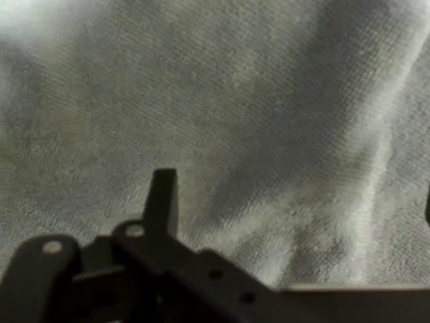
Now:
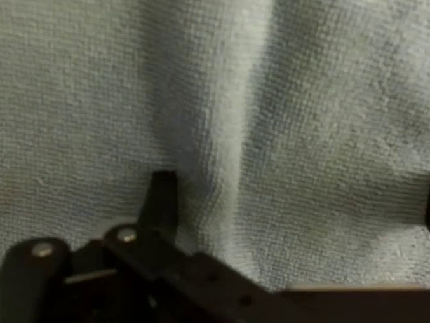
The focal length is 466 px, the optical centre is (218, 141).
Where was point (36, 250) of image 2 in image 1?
on the gripper
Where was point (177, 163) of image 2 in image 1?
moved
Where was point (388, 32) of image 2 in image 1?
out of view
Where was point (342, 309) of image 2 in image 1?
on the gripper
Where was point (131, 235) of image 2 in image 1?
on the gripper
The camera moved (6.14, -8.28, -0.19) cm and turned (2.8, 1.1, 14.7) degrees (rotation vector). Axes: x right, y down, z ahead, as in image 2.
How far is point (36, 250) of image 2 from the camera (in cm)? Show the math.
Match in image 1: it moves with the camera, so can't triangulate
Depth by eye: about 10.4 cm
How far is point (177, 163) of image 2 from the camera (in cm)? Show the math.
Match in image 1: it moved, so can't triangulate
Depth by eye: about 14.8 cm
